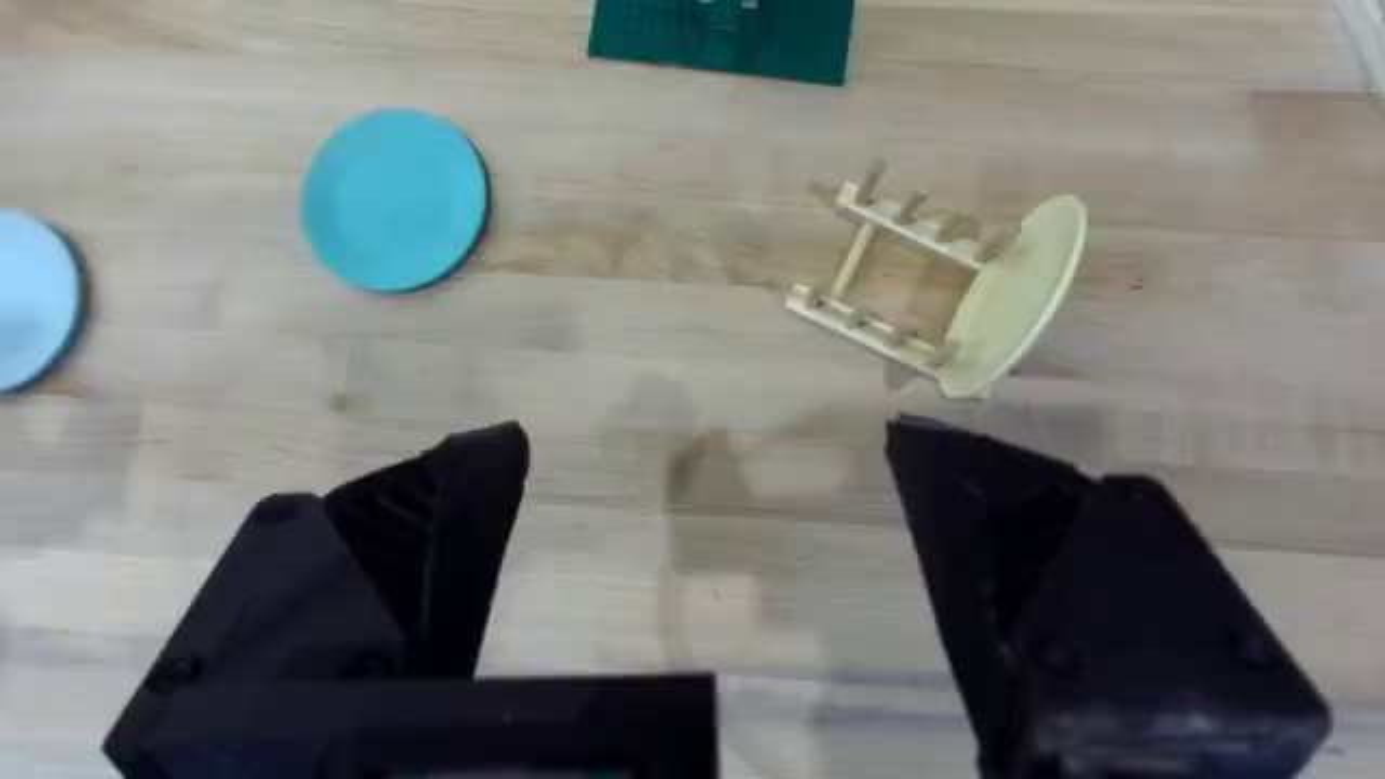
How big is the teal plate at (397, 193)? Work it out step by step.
Physical span: about 11.6 cm
Edge pixels: (301, 200), (487, 200)
Span in pixels = 487 - 301 = 186 px
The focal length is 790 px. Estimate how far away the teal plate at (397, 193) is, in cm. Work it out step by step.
Depth = focal length * physical span / span in pixels = 790 * 11.6 / 186 = 49.3 cm
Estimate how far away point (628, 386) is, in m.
0.470
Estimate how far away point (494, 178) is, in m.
0.489
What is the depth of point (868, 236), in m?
0.465
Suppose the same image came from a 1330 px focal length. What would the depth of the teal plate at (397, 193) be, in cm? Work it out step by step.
Depth = focal length * physical span / span in pixels = 1330 * 11.6 / 186 = 82.9 cm
